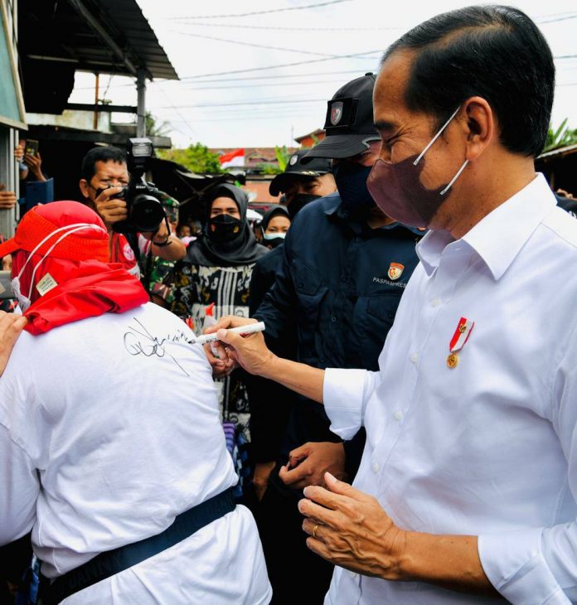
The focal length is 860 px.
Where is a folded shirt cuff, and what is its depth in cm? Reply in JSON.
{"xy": [520, 568], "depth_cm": 94.0}
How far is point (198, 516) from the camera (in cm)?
130.3
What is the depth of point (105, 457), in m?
1.223
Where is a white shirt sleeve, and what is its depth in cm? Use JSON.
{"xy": [347, 399], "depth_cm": 124.5}
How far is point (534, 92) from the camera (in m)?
0.991
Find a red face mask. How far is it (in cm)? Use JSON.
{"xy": [409, 187], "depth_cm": 106.7}
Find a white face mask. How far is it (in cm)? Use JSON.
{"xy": [16, 278], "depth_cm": 136.3}
